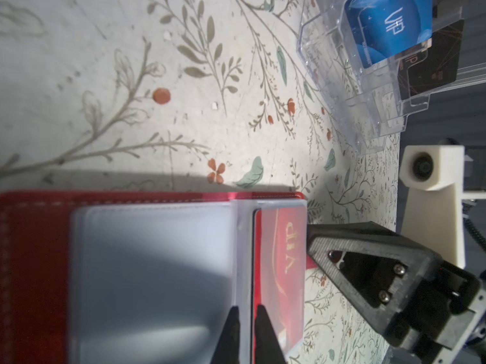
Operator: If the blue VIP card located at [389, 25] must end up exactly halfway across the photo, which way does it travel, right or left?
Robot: left
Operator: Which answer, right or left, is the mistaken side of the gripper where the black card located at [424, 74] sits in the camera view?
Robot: left
